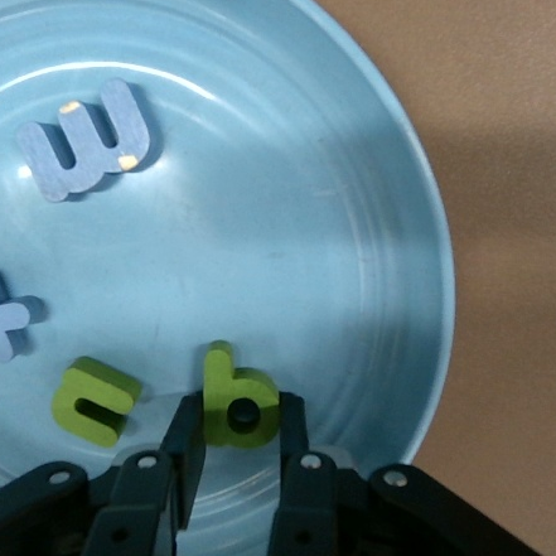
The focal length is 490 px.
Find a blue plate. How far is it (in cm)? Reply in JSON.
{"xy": [280, 227], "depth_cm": 14.6}
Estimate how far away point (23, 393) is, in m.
0.163
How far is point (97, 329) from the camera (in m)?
0.156
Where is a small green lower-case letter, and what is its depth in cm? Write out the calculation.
Location: (95, 397)
Endpoints: (76, 435), (109, 367)
Span in the image = √((109 - 76)² + (435 - 367)²) = 76 px
Actual span ≈ 2.6 cm
Depth = focal length · actual span / span in the image = 490 · 2.6 / 76 = 16.8 cm
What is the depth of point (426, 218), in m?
0.123
